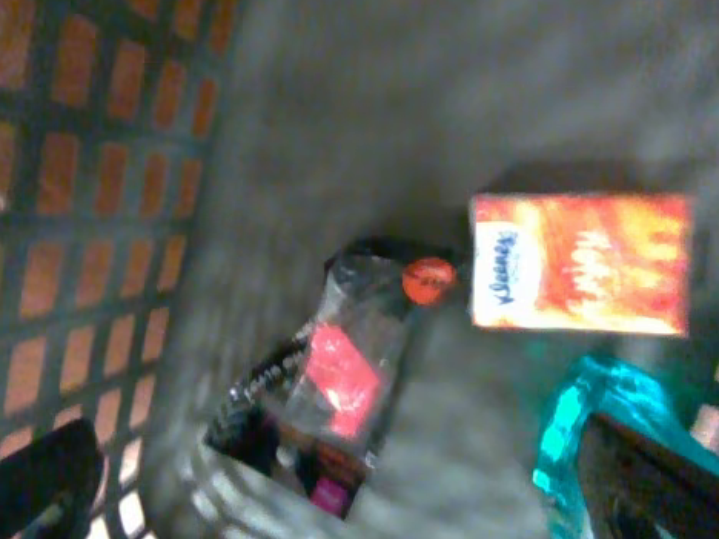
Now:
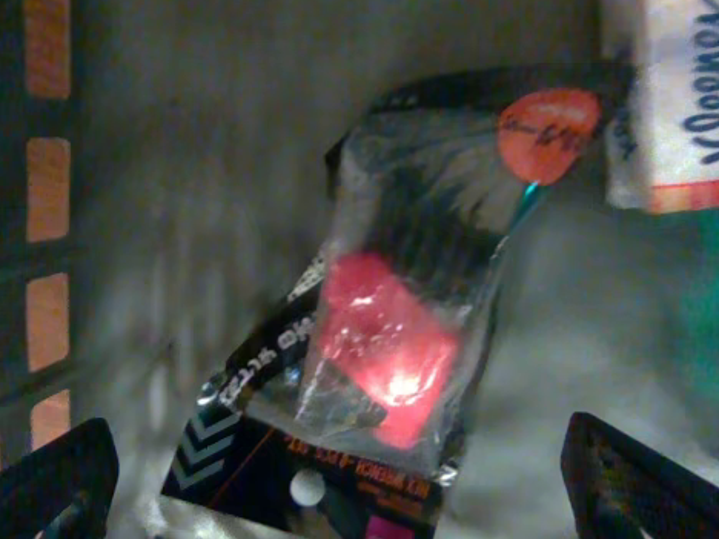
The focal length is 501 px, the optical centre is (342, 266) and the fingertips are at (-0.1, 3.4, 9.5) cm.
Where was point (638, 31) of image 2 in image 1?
[473, 239]
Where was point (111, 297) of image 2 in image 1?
[189, 324]
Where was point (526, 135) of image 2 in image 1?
[415, 279]
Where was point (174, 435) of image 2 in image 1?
[211, 411]
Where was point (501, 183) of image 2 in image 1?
[403, 300]
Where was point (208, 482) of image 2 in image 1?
[230, 441]
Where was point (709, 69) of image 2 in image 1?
[499, 263]
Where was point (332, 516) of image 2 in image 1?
[299, 473]
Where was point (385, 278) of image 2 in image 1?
[343, 338]
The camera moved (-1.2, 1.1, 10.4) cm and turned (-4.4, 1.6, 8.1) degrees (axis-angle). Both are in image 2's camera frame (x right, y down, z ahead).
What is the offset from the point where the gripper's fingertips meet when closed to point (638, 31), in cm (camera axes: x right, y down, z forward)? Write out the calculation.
Same point in image 1: (473, 239)
Lens distortion: small
Corrected for the turn = (473, 239) rotated by (4.4, -1.6, -8.1) degrees = (451, 183)
Shift in x = 451 - 638 = -187 px
Pixels from centre = 451 - 342 = 109 px
Depth = (focal length * move right - pixels from centre * move ahead) / shift = (501 * (-1.2) - 109 * 10.4) / (-187) = (-601.2 - 1133.6) / (-187) = -1734.8 / (-187) = 9.3 cm
Right of the camera = (x - centre x) * depth / focal length = (638 - 342) * 9.3 / 501 = 5.5 cm
Down from the camera = (y - centre y) * depth / focal length = (31 - 266) * 9.3 / 501 = -4.4 cm
From the fingertips = (right, down, depth) - fingertips = (5.5, -4.4, 9.3) - (-0.1, 3.4, 9.5) = (5.6, -7.8, -0.2) cm
Would closing now pinch that exact spot? no
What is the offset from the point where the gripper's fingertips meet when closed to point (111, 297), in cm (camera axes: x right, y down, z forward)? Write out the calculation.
Same point in image 1: (189, 324)
Lens distortion: small
Corrected for the turn = (189, 324) rotated by (4.4, -1.6, -8.1) degrees = (182, 308)
Shift in x = 182 - 111 = 71 px
Pixels from centre = 182 - 342 = -160 px
Depth = (focal length * move right - pixels from centre * move ahead) / shift = (501 * (-1.2) - (-160) * 10.4) / 71 = (-601.2 - (-1664)) / 71 = 1062.8 / 71 = 15.0 cm
Right of the camera = (x - centre x) * depth / focal length = (111 - 342) * 15.0 / 501 = -6.9 cm
Down from the camera = (y - centre y) * depth / focal length = (297 - 266) * 15.0 / 501 = 0.9 cm
From the fingertips = (right, down, depth) - fingertips = (-6.9, 0.9, 15.0) - (-0.1, 3.4, 9.5) = (-6.8, -2.5, 5.5) cm
Would closing now pinch that exact spot? no
